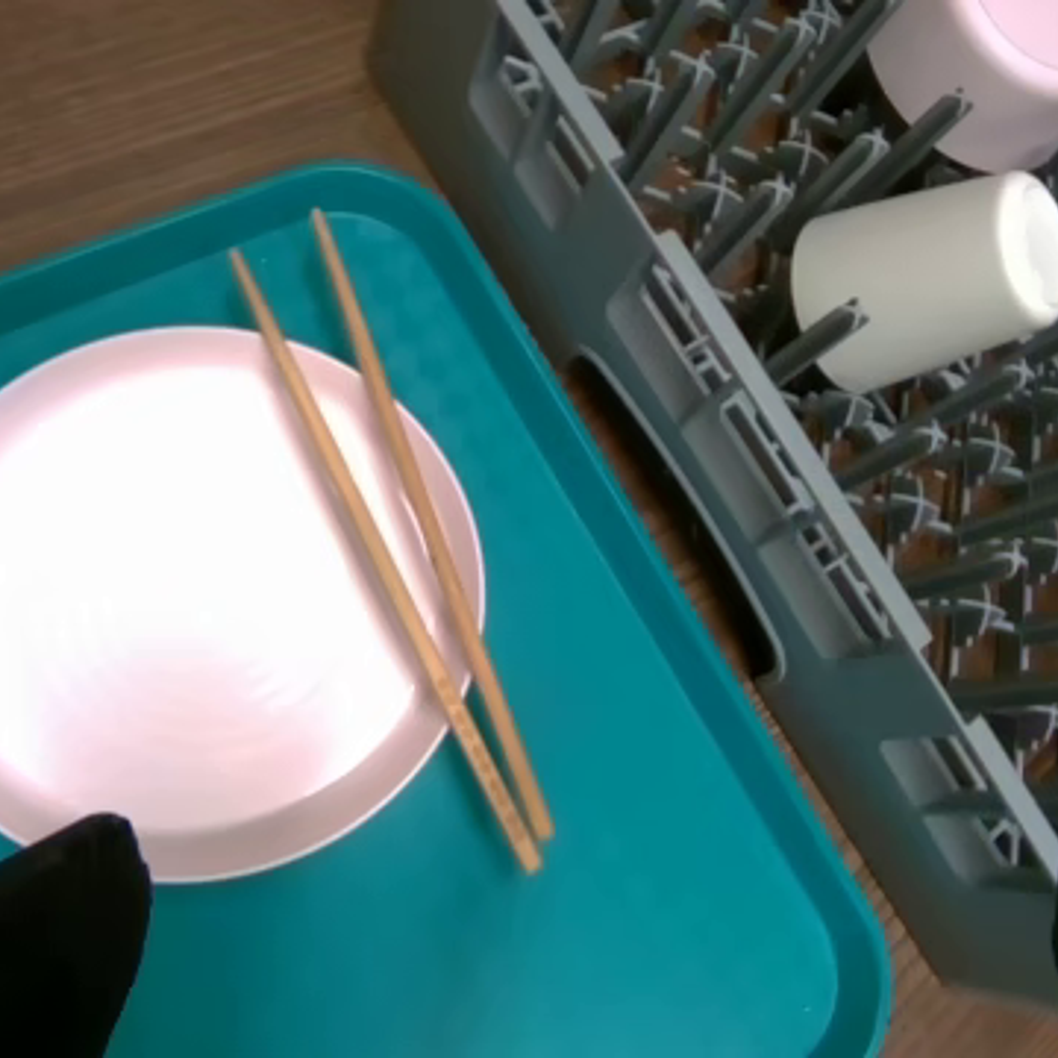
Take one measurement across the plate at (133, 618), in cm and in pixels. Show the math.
Actual size ≈ 17.8 cm
Opposite edges: (12, 384), (248, 874)
Size in the image = √((248 − 12)² + (874 − 384)²) = 544 px
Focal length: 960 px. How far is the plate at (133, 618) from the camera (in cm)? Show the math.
Depth = focal length × actual size ÷ size in the image = 960 × 17.8 ÷ 544 = 31.4 cm
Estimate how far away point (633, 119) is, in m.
0.415
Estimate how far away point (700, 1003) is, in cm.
35.9
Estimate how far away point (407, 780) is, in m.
0.321
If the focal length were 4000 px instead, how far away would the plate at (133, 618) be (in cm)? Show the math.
Depth = focal length × actual size ÷ size in the image = 4000 × 17.8 ÷ 544 = 130.9 cm
